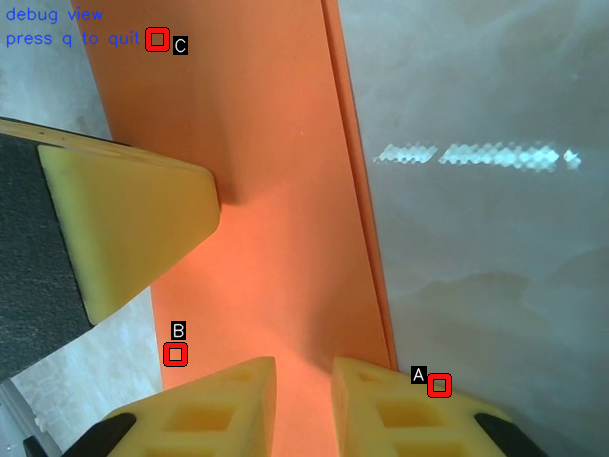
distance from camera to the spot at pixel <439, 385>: 76 millimeters
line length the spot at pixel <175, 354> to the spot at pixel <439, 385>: 108 millimeters
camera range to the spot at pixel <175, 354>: 148 millimeters
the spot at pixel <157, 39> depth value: 112 millimeters
